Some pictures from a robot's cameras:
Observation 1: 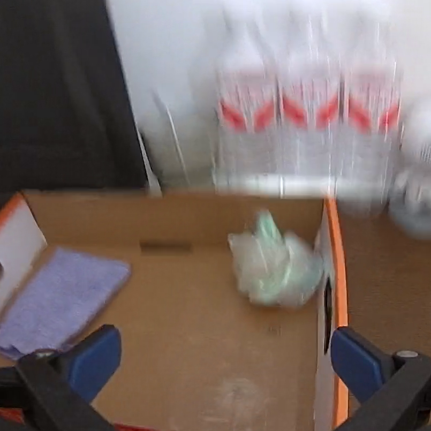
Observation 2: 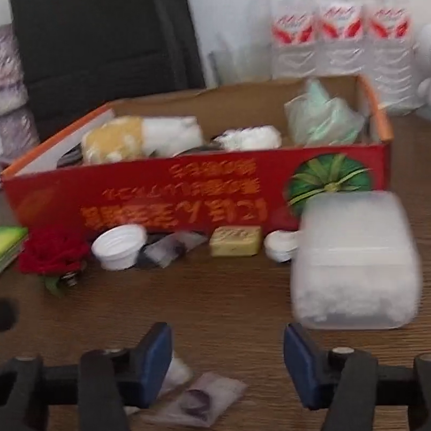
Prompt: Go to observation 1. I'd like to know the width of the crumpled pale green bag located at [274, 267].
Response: Maybe 8.5 centimetres.

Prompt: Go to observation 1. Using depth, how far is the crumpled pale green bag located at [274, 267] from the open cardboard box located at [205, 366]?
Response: The distance is about 9.4 centimetres.

